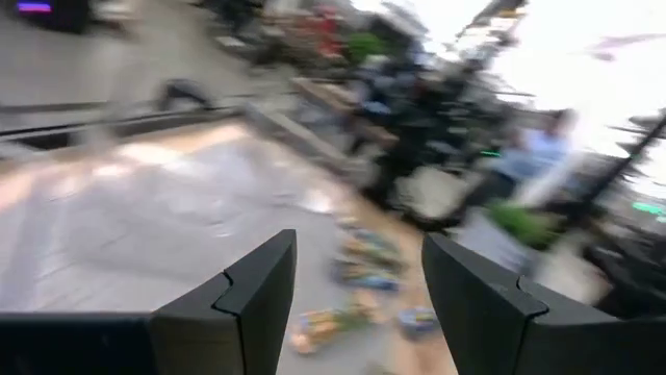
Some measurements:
The estimated depth of the surface at (x=434, y=271) from the camera is 0.097 m.
From where the picture was taken, the surface at (x=297, y=214) is about 0.519 m away.
The estimated depth of the surface at (x=252, y=351) from the camera is 0.063 m.
Measured in 3D, the distance from the surface at (x=167, y=113) to the surface at (x=297, y=214) is 0.289 m.
Measured from the camera, the closer of the surface at (x=213, y=28) and the surface at (x=167, y=113) is the surface at (x=167, y=113).
By my estimate, the surface at (x=558, y=94) is 3.374 m from the camera.
Seen from the camera, the surface at (x=309, y=240) lies at a depth of 0.474 m.
